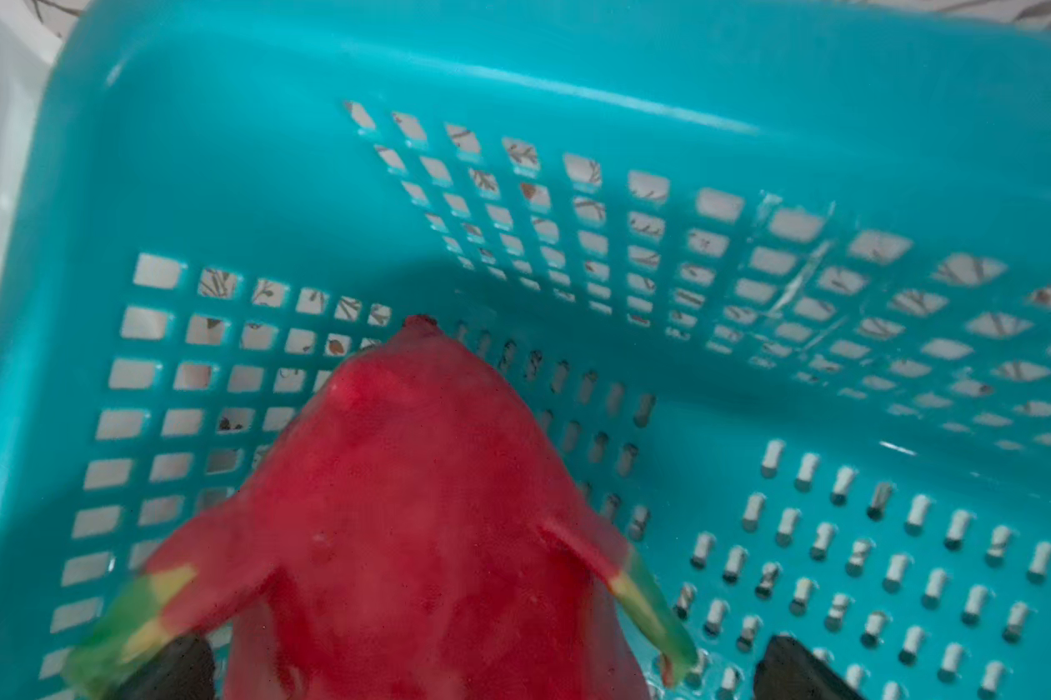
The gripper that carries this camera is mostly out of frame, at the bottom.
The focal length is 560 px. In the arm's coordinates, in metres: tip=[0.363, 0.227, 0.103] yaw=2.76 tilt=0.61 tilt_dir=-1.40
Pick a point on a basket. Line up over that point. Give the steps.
Basket: pixel (558, 37)
Where the gripper would land: (481, 668)
Offset right in the picture: about 0.019 m
Offset up in the picture: about 0.086 m
Picture right, in the arm's axes = (cos(yaw), sin(yaw)) = (cos(2.76), sin(2.76)) = (-0.928, 0.372)
Picture up, in the arm's axes = (-sin(yaw), cos(yaw)) = (-0.372, -0.928)
Move = offset right * picture right + offset up * picture up = 0.019 * (-0.928, 0.372) + 0.086 * (-0.372, -0.928) = (-0.050, -0.073) m
Target = tip + move = (0.363, 0.227) + (-0.050, -0.073) = (0.313, 0.154) m
Length of the move = sqrt((-0.050)^2 + (-0.073)^2) = 0.088 m
Already lined up (within 0.02 m)? 0.088 >= 0.02, so no
